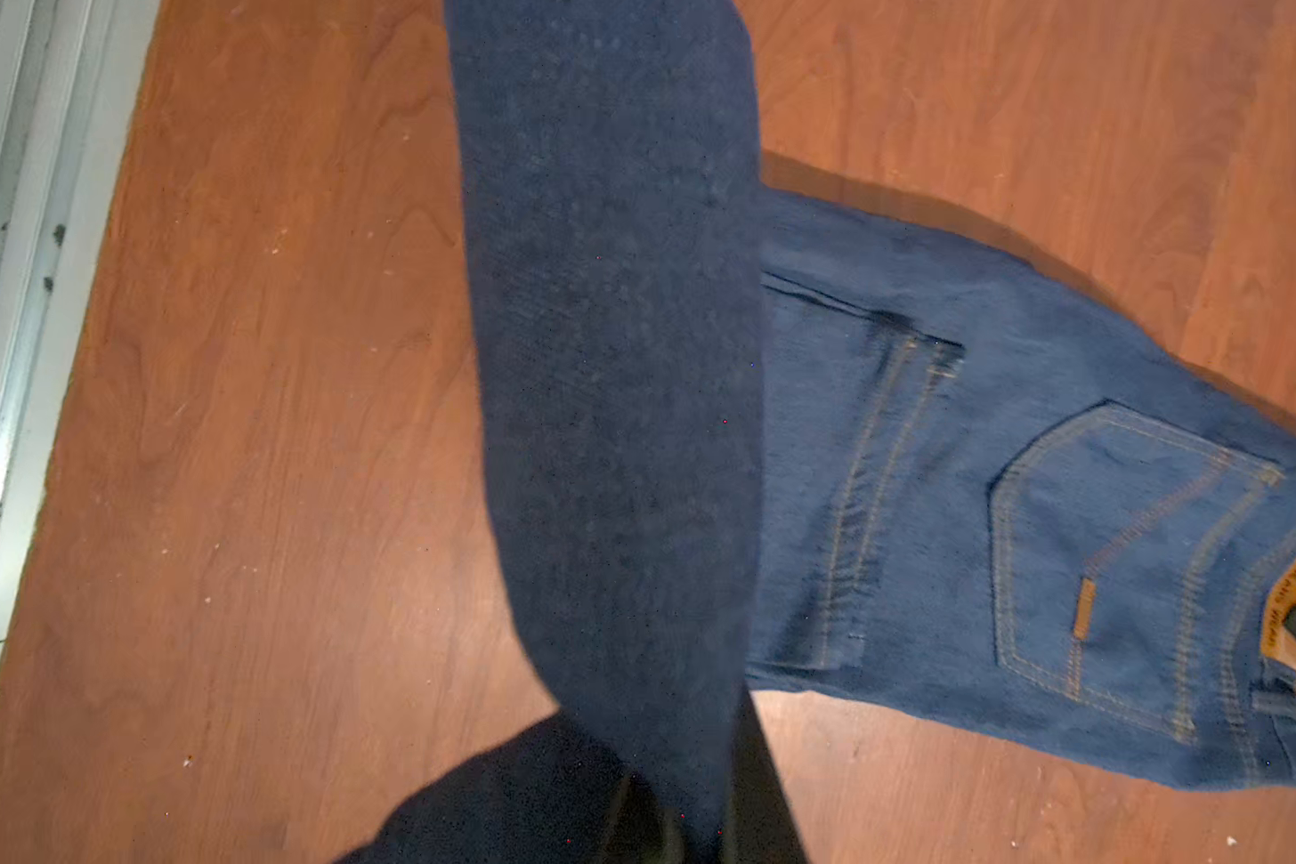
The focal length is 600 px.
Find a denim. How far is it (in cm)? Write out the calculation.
Pixel: (1004, 461)
Opposite edges: (997, 735), (1099, 304)
Span in the image = √((1099 - 997)² + (735 - 304)²) = 443 px
Actual span ≈ 22.6 cm
Depth = focal length × actual span / span in the image = 600 × 22.6 / 443 = 30.6 cm
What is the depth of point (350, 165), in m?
0.247
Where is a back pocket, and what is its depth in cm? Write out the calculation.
Pixel: (1122, 502)
Opposite edges: (1066, 696), (1158, 420)
Span in the image = √((1158 - 1066)² + (696 - 420)²) = 291 px
Actual span ≈ 15.2 cm
Depth = focal length × actual span / span in the image = 600 × 15.2 / 291 = 31.3 cm
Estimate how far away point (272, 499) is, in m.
0.253
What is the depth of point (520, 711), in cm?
28.7
